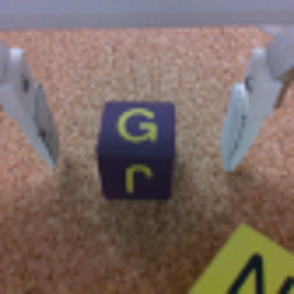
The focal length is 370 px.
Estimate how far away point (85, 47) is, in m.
0.259
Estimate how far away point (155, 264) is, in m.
0.155
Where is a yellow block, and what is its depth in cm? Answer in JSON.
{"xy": [260, 264], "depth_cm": 11.5}
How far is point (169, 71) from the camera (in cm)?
24.1
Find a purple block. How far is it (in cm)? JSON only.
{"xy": [148, 152], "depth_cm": 14.5}
